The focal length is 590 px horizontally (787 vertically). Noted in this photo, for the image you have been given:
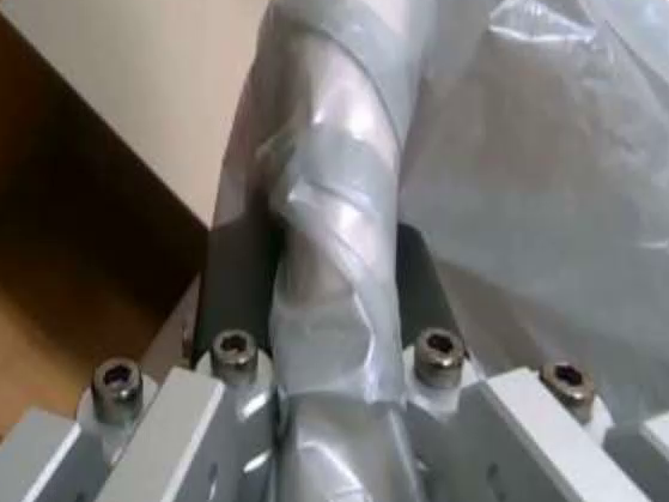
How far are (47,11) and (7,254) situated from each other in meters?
0.255

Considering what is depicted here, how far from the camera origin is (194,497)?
0.249 feet

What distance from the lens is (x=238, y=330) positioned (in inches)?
3.97

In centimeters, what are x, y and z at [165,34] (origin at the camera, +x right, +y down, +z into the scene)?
(-9.0, -8.7, 29.8)

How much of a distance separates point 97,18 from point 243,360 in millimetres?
255

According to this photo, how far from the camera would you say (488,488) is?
90 millimetres

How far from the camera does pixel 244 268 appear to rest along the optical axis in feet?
0.368

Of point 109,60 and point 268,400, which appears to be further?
point 109,60

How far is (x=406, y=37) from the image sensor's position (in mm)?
118

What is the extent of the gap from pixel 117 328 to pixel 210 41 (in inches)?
12.24

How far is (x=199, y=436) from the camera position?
78 millimetres

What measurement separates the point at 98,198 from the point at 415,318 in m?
0.584

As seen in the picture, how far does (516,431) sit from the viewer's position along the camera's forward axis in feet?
0.272

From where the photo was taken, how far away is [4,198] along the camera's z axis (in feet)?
1.697

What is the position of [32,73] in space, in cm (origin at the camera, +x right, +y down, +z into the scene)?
(-23.3, -10.2, 41.8)

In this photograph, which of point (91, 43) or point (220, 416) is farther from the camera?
point (91, 43)

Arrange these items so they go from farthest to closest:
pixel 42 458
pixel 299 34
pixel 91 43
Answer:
pixel 91 43, pixel 299 34, pixel 42 458
